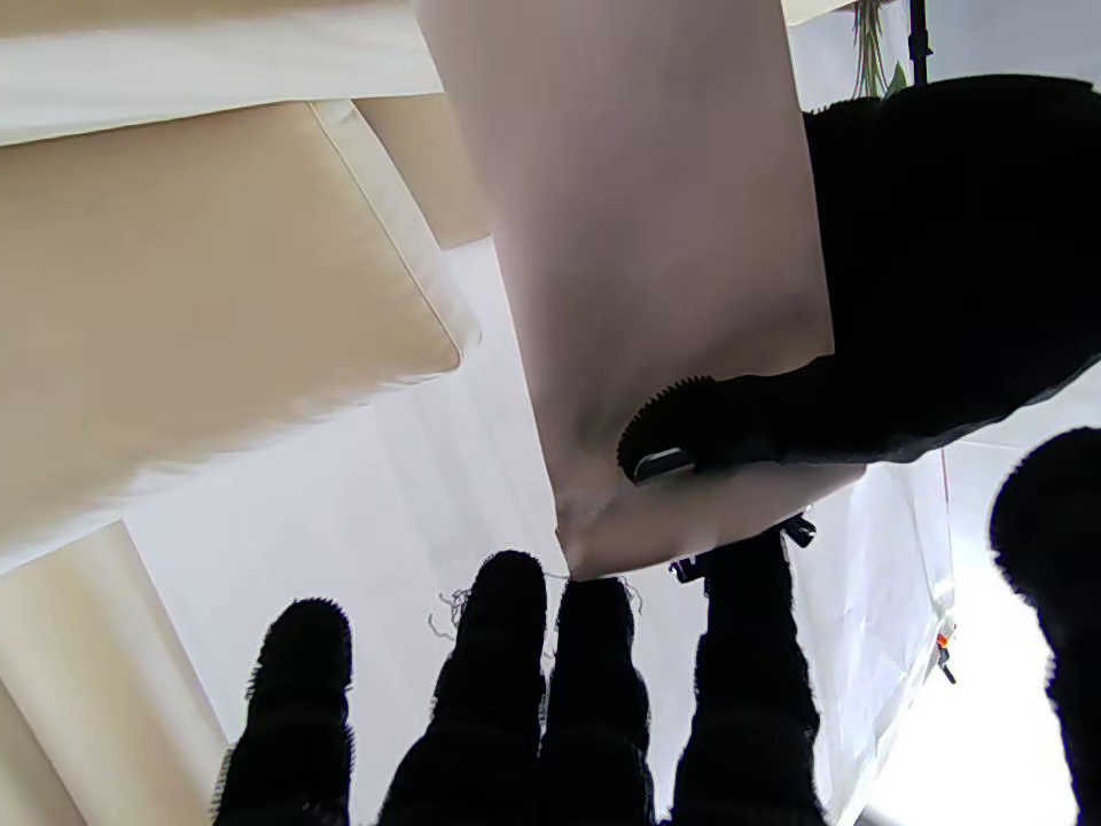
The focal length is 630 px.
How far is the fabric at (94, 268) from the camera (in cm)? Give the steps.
True span: about 20.2 cm
Edge pixels: (37, 144), (189, 474)
Span in pixels = sqrt((189 - 37)^2 + (474 - 144)^2) = 363 px
Distance = focal length * true span / span in pixels = 630 * 20.2 / 363 = 35.1 cm
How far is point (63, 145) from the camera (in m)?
0.347
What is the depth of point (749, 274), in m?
0.159
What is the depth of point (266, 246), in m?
0.415
